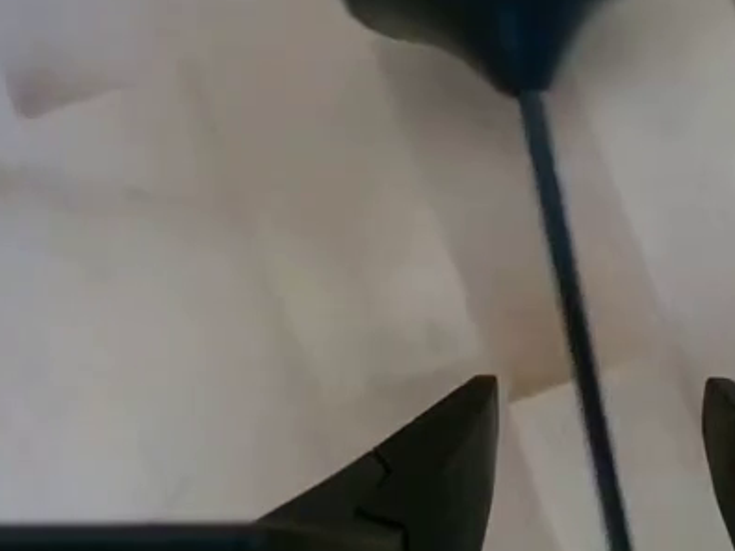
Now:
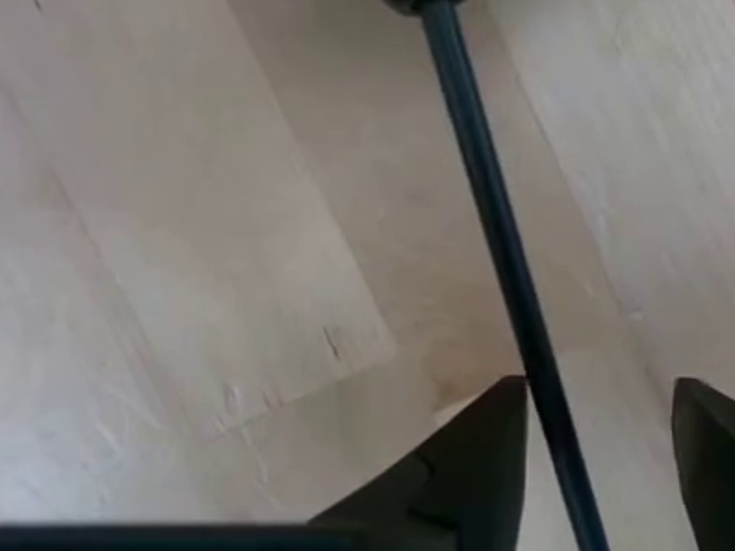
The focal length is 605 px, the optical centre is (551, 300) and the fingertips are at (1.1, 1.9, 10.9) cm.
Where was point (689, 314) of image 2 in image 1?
[722, 335]
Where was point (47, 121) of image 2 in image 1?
[237, 163]
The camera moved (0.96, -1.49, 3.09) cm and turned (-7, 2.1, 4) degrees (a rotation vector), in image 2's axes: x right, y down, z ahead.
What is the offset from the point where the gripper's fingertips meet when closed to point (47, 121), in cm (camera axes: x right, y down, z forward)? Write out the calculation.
Same point in image 1: (237, 163)
Lens distortion: small
With the camera's turn undone = (237, 163) rotated by (7, -2.1, -4) degrees = (185, 104)
Parallax in x = 185 − 47 = 138 px
Pixels from centre = 185 − 551 = -366 px
Depth = (focal length × move right − pixels from centre × move ahead) ÷ parallax = (605 × 0.96 − (-366) × 3.09) ÷ 138 = (580.8 − (-1130.94)) ÷ 138 = 1711.74 ÷ 138 = 12.4 cm
Right of the camera ≈ -10.5 cm
Down from the camera ≈ -3.7 cm
Offset = (right, down, depth) − fingertips = (-10.5, -3.7, 12.4) − (1.1, 1.9, 10.9) = (-11.6, -5.6, 1.5) cm
Between the fingers? no
